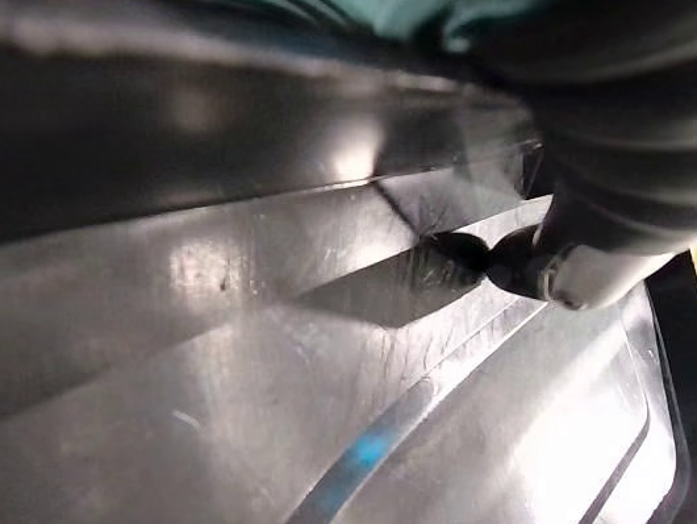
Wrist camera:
Less than 0.09 m from the camera: is that where point (42, 111) is?
Answer:
Yes
Estimate how far from the lens point (441, 133) is. Report lengths in metres.
Answer:
The estimated depth of point (441, 133) from the camera is 0.077 m.
What's the depth to point (446, 286)? Report lengths in metres.
Answer:
The scene depth at point (446, 286) is 0.101 m.
From this vantage point, how far off is point (246, 473)? Report lengths in metres.
Answer:
Point (246, 473) has a depth from the camera of 0.067 m.
